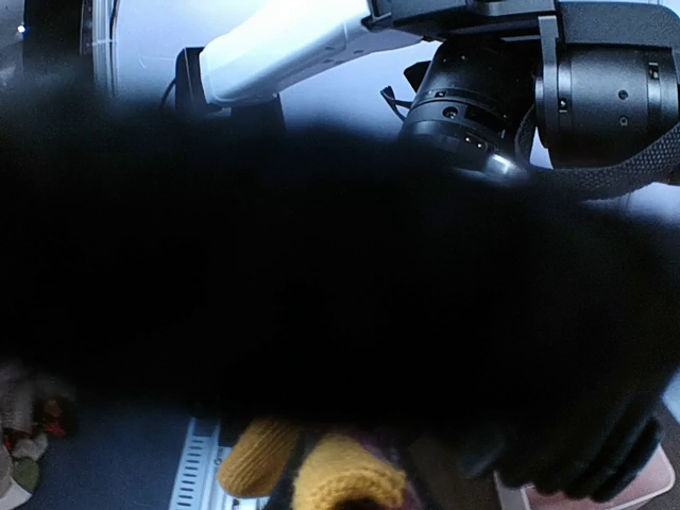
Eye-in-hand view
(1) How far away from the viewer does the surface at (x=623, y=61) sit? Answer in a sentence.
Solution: The camera sees the surface at (x=623, y=61) at a depth of 8.7 cm.
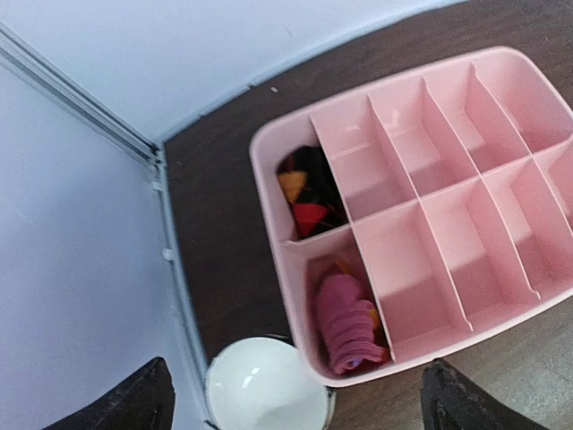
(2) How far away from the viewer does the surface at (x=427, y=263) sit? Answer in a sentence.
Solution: The camera sees the surface at (x=427, y=263) at a depth of 27.0 cm.
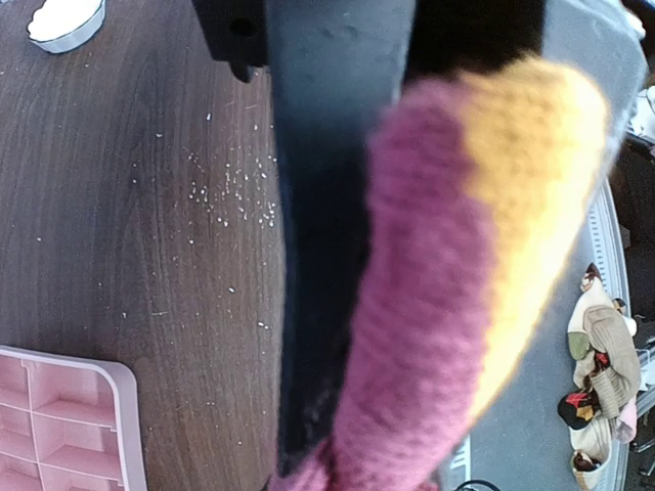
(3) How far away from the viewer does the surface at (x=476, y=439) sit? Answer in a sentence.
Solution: The camera sees the surface at (x=476, y=439) at a depth of 40.9 cm.
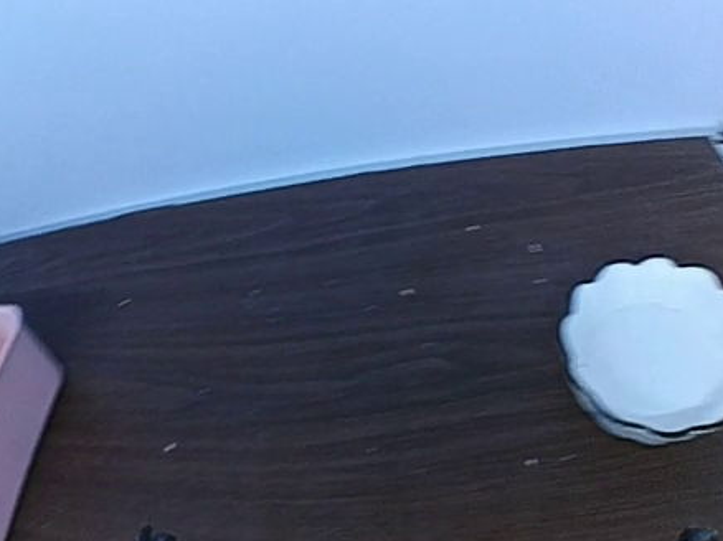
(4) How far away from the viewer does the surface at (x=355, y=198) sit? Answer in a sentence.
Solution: The camera sees the surface at (x=355, y=198) at a depth of 54.4 cm.
